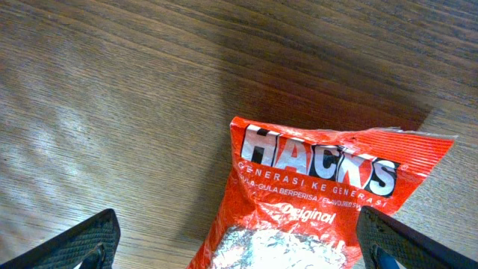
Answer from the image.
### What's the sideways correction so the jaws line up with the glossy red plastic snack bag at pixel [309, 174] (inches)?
Right by 1.4 in

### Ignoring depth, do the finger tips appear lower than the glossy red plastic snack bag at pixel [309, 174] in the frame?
Yes

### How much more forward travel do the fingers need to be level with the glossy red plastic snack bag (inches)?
~1.3 in

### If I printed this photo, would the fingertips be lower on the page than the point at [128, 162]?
Yes

